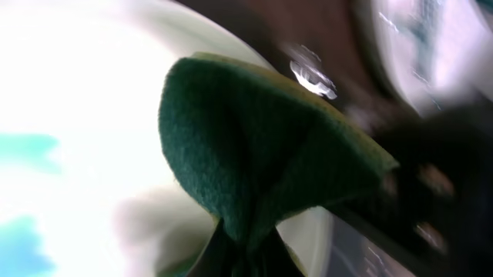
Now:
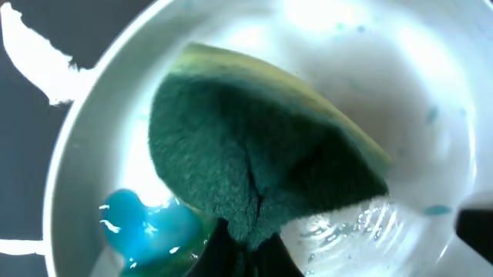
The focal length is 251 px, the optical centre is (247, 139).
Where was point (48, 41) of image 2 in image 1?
out of view
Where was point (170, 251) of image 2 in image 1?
out of view
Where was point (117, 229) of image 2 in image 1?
out of view
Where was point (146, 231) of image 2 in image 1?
out of view
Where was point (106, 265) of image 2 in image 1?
out of view
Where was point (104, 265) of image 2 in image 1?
out of view
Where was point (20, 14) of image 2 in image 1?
out of view
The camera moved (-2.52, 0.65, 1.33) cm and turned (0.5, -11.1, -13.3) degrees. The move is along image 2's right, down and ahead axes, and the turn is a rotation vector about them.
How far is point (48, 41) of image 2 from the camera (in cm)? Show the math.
In image 1: out of view, so can't triangulate
Depth ≈ 7.7 cm
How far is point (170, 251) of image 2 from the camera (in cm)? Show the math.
In image 1: out of view, so can't triangulate
Depth ≈ 9.9 cm
